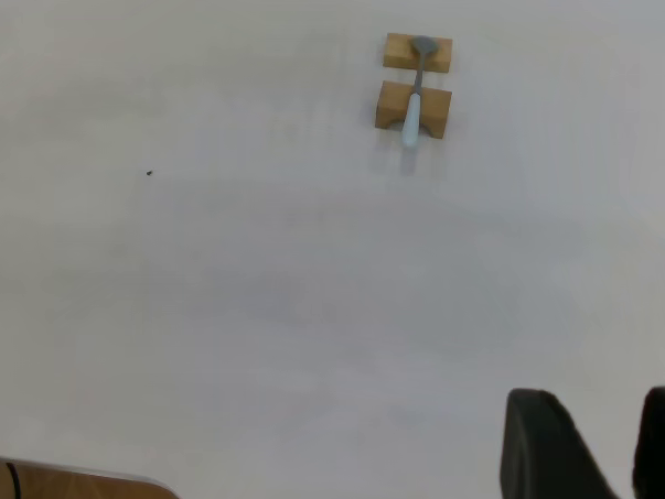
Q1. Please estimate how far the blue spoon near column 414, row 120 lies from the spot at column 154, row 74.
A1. 24.7 centimeters

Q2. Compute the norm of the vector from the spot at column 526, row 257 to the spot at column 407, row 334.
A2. 11.8 centimeters

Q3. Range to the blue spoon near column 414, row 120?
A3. 55.5 centimeters

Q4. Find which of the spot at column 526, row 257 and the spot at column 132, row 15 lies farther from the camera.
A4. The spot at column 132, row 15

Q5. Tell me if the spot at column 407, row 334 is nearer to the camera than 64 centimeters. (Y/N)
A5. Y

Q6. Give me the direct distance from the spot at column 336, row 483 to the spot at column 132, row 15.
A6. 48.1 centimeters

